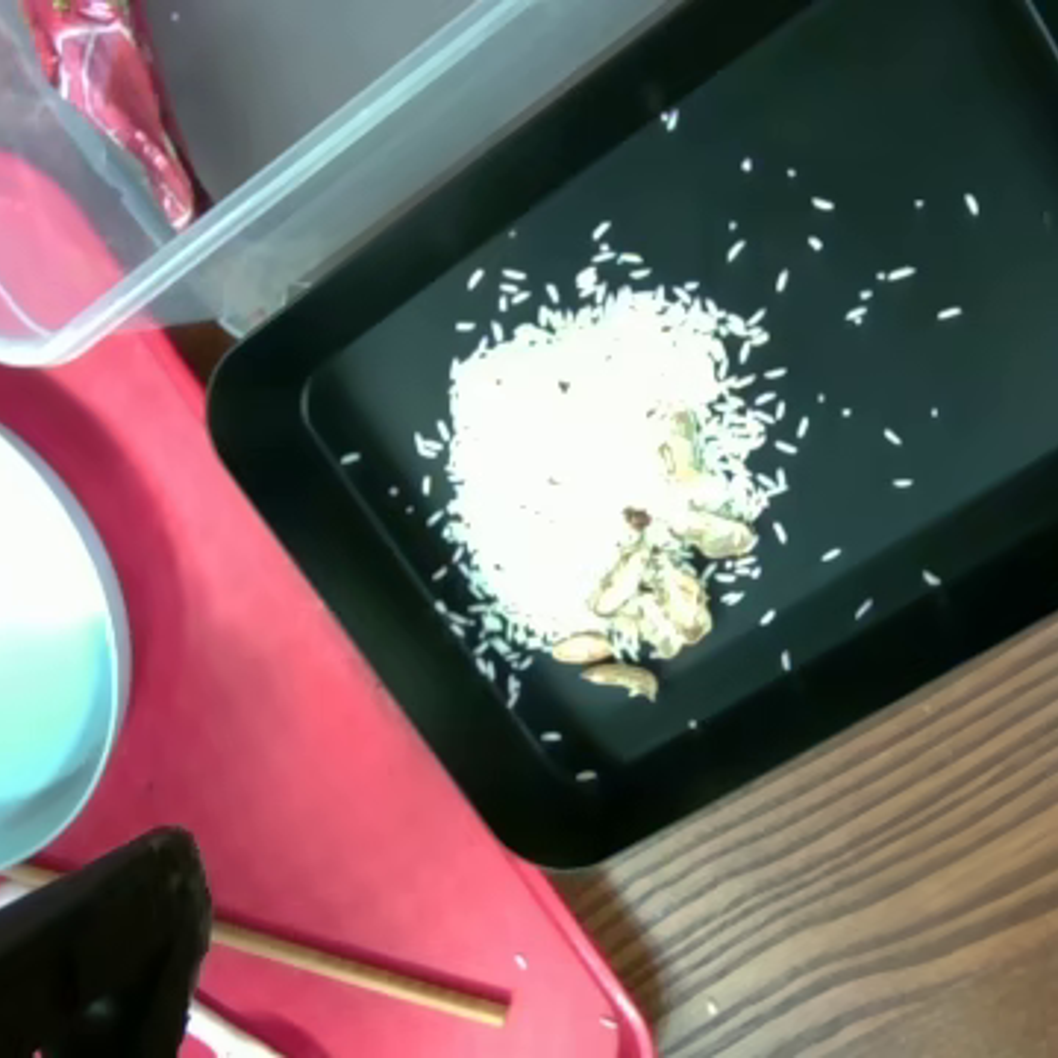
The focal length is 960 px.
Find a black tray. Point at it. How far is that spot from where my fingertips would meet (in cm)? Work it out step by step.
Where the fingertips would meet: pixel (658, 877), depth ~ 9.5 cm
Black tray: pixel (1018, 104), depth ~ 26.6 cm
Forward = object depth - fingertip depth = 26.6 - 9.5 = 17.1 cm
Right of the fingertips ~ 10.1 cm
Down from the fingertips ~ -15.4 cm
Total distance = sqrt(forward**2 + right**2 + down**2) = sqrt(17.1**2 + 10.1**2 + (-15.4)**2) = 25.1 cm
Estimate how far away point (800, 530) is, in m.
0.299
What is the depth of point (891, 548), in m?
0.298
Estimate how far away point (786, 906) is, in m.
0.332
